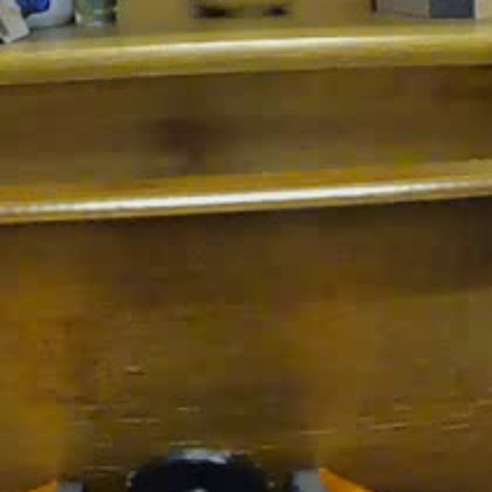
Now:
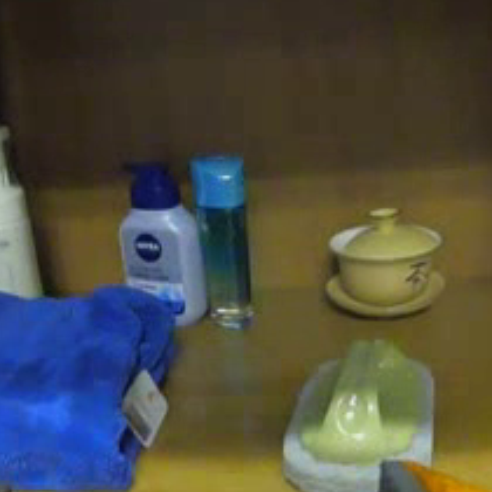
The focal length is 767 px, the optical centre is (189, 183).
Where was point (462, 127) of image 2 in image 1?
out of view
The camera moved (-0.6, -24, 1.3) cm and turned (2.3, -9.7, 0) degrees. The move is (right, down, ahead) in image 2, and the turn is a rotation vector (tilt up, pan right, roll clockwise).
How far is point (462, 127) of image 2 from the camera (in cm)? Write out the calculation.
In image 1: out of view, so can't triangulate
Depth ≈ 58.9 cm
